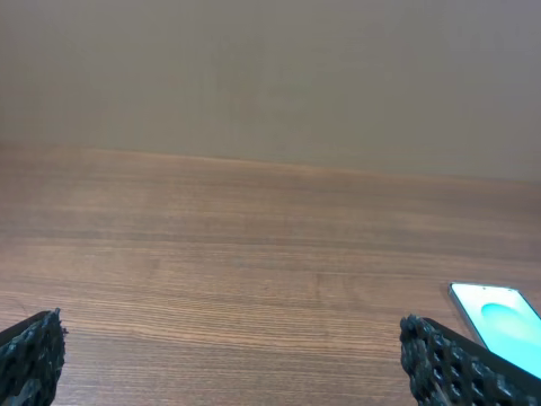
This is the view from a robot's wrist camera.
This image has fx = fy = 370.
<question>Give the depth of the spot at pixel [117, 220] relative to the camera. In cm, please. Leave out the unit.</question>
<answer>43.3</answer>
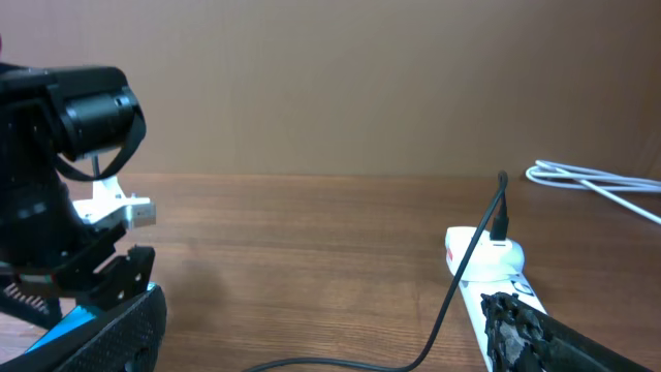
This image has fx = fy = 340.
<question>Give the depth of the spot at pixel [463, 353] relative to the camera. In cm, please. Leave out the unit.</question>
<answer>29.1</answer>
